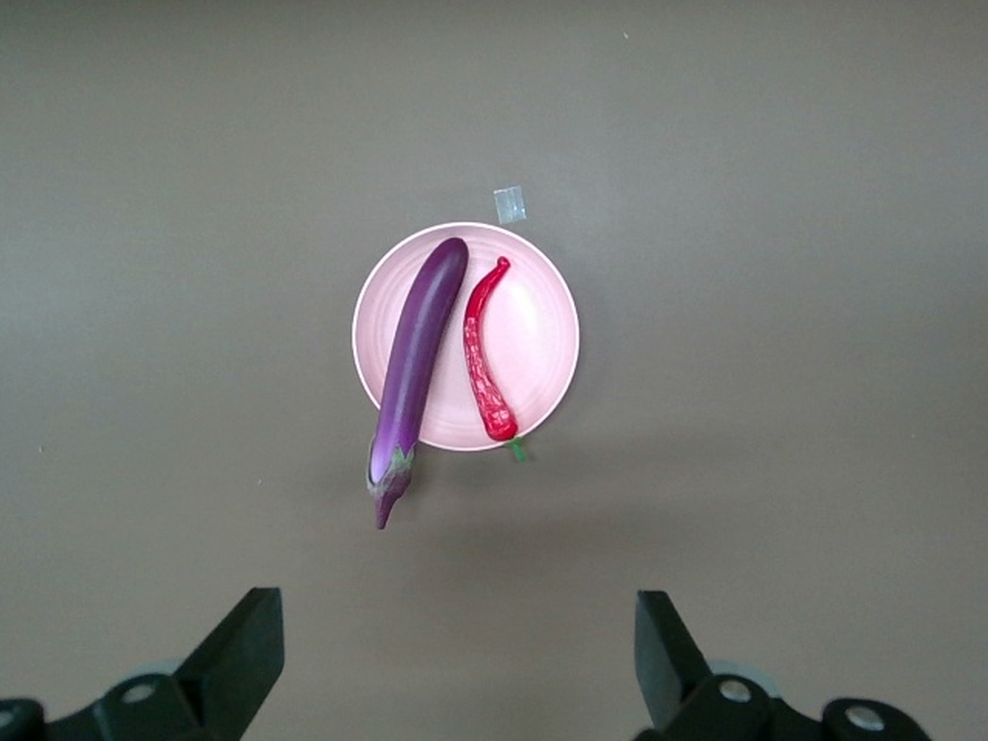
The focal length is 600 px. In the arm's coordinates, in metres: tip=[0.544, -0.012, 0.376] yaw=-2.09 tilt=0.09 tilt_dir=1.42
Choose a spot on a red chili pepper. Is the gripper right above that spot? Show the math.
Red chili pepper: pixel (496, 412)
Going straight down, the gripper lands at: (521, 397)
Error right in the image ~ -0.021 m
Error up in the image ~ -0.010 m
Image right, in the arm's axes = (cos(yaw), sin(yaw)) = (cos(-2.09), sin(-2.09)) = (-0.496, -0.868)
Image up, in the arm's axes = (-sin(yaw), cos(yaw)) = (0.868, -0.496)
Move = error right * image right + error up * image up = -0.021 * (-0.496, -0.868) + (-0.010) * (0.868, -0.496) = (0.002, 0.023) m
Target = tip + move = (0.544, -0.012) + (0.002, 0.023) = (0.546, 0.011) m
Distance to move = sqrt(0.002**2 + 0.023**2) = 0.023 m
Lined up (within 0.02 m)? 0.023 >= 0.02, so no
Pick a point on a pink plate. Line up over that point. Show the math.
Pink plate: pixel (530, 315)
Going straight down, the gripper lands at: (521, 397)
Error right in the image ~ 0.007 m
Error up in the image ~ 0.072 m
Image right, in the arm's axes = (cos(yaw), sin(yaw)) = (cos(-2.09), sin(-2.09)) = (-0.496, -0.868)
Image up, in the arm's axes = (-sin(yaw), cos(yaw)) = (0.868, -0.496)
Move = error right * image right + error up * image up = 0.007 * (-0.496, -0.868) + 0.072 * (0.868, -0.496) = (0.059, -0.042) m
Target = tip + move = (0.544, -0.012) + (0.059, -0.042) = (0.603, -0.054) m
Distance to move = sqrt(0.059**2 + (-0.042)**2) = 0.072 m
Already lined up (within 0.02 m)? 0.072 >= 0.02, so no
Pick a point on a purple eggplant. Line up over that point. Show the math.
Purple eggplant: pixel (426, 309)
Going straight down, the gripper lands at: (521, 397)
Error right in the image ~ -0.077 m
Error up in the image ~ 0.079 m
Image right, in the arm's axes = (cos(yaw), sin(yaw)) = (cos(-2.09), sin(-2.09)) = (-0.496, -0.868)
Image up, in the arm's axes = (-sin(yaw), cos(yaw)) = (0.868, -0.496)
Move = error right * image right + error up * image up = -0.077 * (-0.496, -0.868) + 0.079 * (0.868, -0.496) = (0.107, 0.028) m
Target = tip + move = (0.544, -0.012) + (0.107, 0.028) = (0.651, 0.016) m
Distance to move = sqrt(0.107**2 + 0.028**2) = 0.111 m
Already lined up (within 0.02 m)? 0.111 >= 0.02, so no
